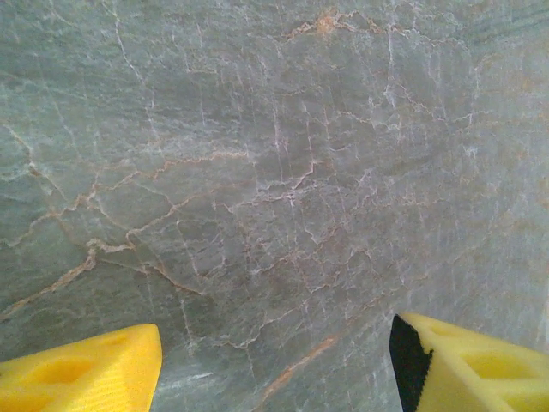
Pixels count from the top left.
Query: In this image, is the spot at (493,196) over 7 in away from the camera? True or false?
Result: true
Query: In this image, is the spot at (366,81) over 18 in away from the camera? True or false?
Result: false
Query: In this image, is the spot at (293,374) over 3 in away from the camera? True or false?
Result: true
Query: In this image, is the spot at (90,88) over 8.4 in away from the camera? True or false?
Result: false
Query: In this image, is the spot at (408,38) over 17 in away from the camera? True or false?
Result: false
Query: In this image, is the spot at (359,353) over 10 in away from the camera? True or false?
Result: false
